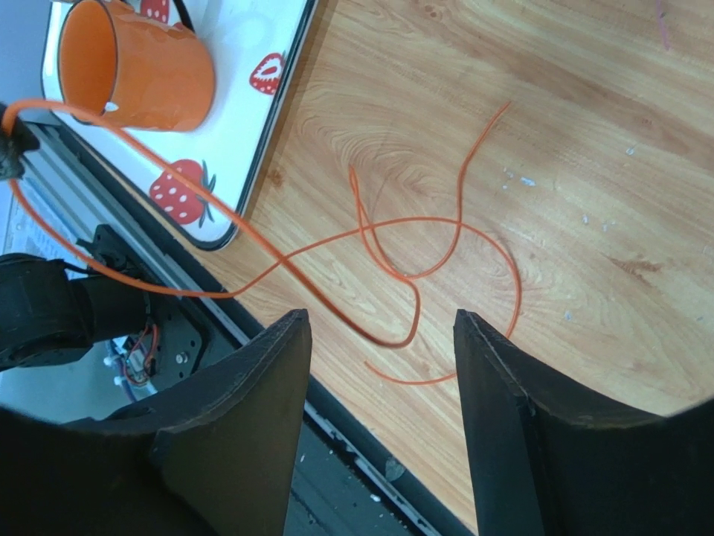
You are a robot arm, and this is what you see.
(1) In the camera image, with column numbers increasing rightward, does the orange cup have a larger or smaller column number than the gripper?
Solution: smaller
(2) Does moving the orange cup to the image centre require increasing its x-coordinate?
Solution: yes
